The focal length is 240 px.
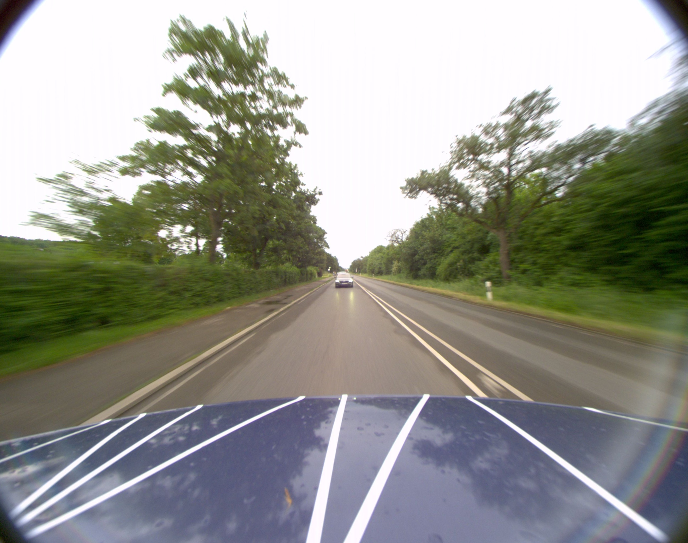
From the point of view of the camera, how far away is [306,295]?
56.2ft

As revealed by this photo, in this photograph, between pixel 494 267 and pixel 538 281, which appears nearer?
pixel 538 281

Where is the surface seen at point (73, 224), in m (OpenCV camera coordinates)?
(-7.67, -1.41, 6.82)

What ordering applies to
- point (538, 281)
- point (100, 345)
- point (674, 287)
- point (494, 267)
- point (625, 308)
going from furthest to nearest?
point (494, 267)
point (538, 281)
point (674, 287)
point (625, 308)
point (100, 345)

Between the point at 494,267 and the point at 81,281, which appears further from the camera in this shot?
the point at 494,267

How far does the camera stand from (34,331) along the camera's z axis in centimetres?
488

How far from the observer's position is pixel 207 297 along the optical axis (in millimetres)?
10849

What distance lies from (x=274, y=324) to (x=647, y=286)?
1371 cm

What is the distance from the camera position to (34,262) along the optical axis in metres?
5.07

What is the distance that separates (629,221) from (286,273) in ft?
78.9

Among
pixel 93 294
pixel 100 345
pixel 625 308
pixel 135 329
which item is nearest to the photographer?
pixel 100 345

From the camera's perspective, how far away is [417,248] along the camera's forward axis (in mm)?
30702

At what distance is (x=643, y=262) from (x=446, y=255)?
17.4 metres

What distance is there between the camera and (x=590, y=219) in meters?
10.2

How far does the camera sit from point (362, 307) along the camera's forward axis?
11.2m

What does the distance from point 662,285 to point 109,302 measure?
17542 millimetres

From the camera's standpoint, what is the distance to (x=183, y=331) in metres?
6.92

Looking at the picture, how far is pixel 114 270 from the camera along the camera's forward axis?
7117 millimetres

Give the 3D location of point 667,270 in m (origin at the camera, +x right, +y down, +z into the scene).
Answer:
(12.05, -0.14, 9.05)

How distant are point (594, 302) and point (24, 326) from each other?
1502 cm

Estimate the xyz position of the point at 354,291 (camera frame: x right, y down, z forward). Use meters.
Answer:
(0.75, 1.42, 19.67)

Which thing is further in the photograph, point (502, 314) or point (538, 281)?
point (538, 281)

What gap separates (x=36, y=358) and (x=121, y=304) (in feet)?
8.11
